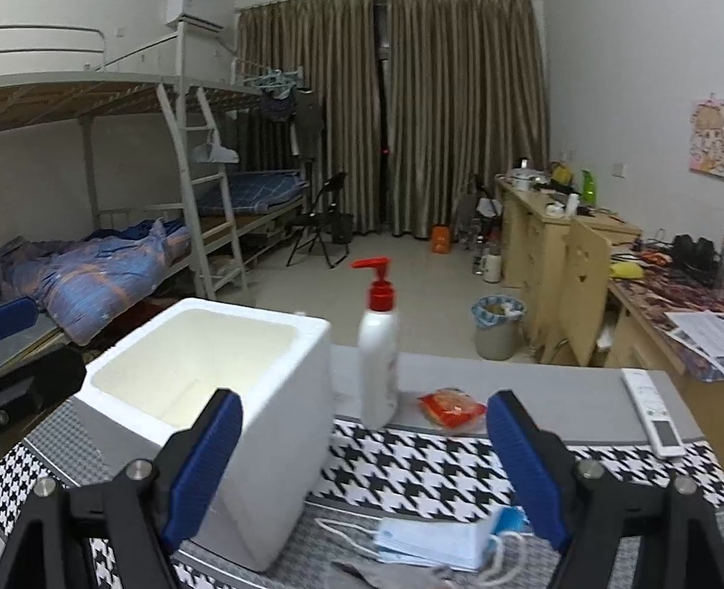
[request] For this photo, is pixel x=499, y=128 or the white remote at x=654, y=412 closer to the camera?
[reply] That would be the white remote at x=654, y=412.
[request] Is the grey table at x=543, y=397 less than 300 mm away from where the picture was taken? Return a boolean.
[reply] False
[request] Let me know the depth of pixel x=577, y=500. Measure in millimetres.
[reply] 65 mm from the camera.
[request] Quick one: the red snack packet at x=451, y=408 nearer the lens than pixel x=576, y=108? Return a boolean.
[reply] True
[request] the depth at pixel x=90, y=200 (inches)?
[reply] Somewhere near 82.4 in.
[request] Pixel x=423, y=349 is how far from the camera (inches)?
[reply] Approximately 76.9 in.
